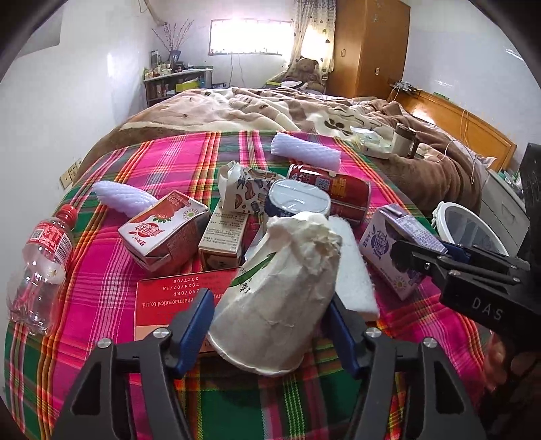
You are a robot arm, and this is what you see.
**What width must the gripper clear to close on the crumpled white paper cup?**
That'd be about 4.8 cm.

**The plaid cloth at (101, 271) to the red-white carton at (162, 229), how far?**
Best guess: 8.6 cm.

**Need the farther of the red-white carton and the red flat box from the camera.**
The red-white carton.

**Camera-to-white foam block range?**
About 15.0 cm.

